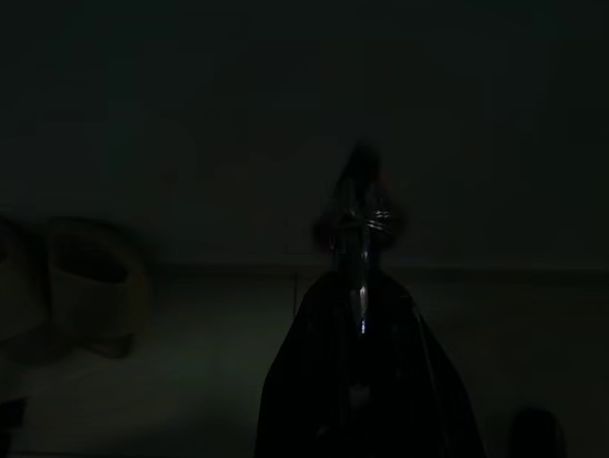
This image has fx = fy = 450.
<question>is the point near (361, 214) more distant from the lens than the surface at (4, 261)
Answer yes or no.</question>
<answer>no</answer>
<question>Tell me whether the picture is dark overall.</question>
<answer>Yes, it is very dark.</answer>
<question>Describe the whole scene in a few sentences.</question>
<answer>The scene is very dark, with a dim floor meeting a plain wall. A black, tapering shape with shiny highlights rises from the bottom edge near the middle, with a dark, narrow part at its top. At the left, near the wall, are tan or brownish objects that look like open slip-on footwear.</answer>
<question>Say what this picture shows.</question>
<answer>It shows a dimly lit floor and wall with a glossy black tapering shape in the foreground and what look like tan slip-on shoes at the left.</answer>
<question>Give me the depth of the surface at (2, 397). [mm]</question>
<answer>approximately 585 millimeters</answer>
